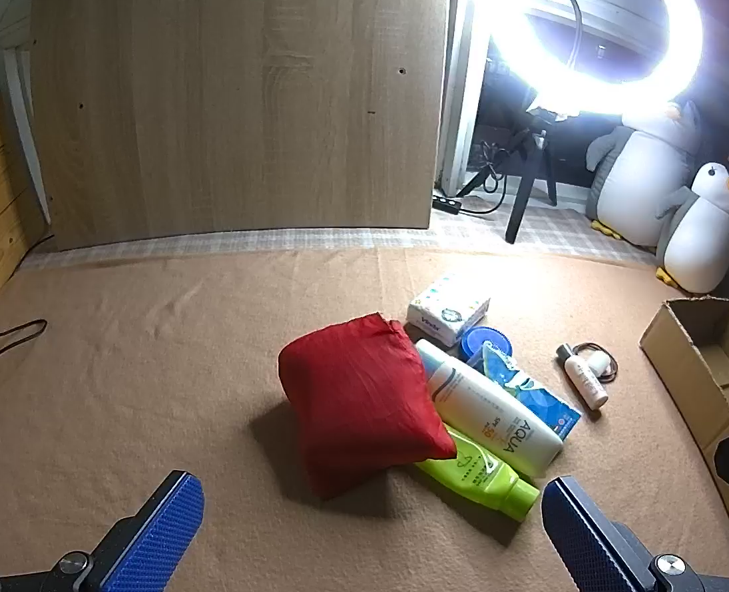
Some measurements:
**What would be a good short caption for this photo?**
A red fabric pouch and several toiletries lie in a pile between two blue gripper fingers.

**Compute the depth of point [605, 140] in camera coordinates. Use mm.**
604 mm.

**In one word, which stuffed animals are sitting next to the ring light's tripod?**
Penguins

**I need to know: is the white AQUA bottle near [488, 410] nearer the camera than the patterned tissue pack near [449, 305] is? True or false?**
True.

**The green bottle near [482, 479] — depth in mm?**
283 mm.

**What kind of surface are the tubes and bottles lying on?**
They are lying on a brown, fabric-like covering.

